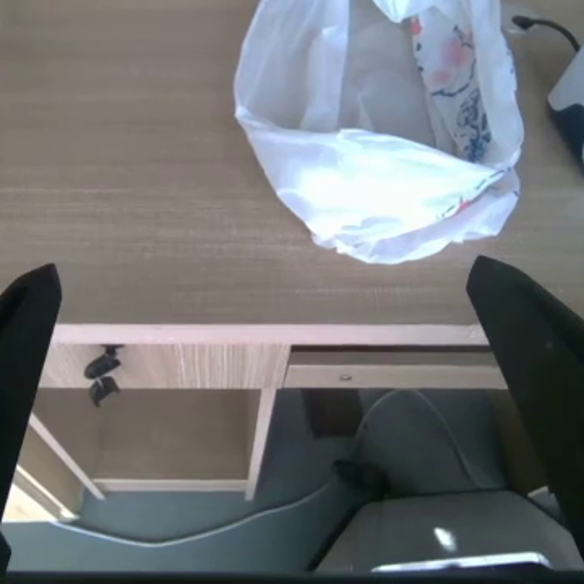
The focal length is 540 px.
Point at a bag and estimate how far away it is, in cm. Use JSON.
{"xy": [377, 111], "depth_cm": 48.9}
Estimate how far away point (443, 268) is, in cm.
40.4
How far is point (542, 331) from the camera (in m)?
0.100
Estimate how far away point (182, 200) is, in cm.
44.0
